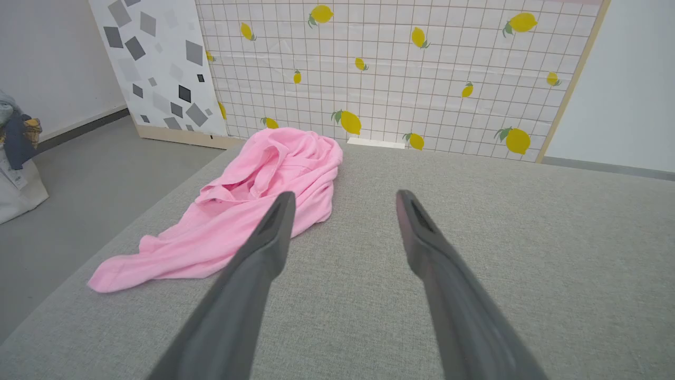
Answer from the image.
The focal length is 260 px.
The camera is 218 mm above the table.
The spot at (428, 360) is 0 mm above the table.
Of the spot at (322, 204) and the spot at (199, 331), the spot at (199, 331) is higher.
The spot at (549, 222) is 0 mm above the table.
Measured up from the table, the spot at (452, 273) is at 155 mm.
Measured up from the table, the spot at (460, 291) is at 156 mm.
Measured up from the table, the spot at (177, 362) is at 161 mm.
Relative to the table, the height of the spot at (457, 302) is 155 mm.
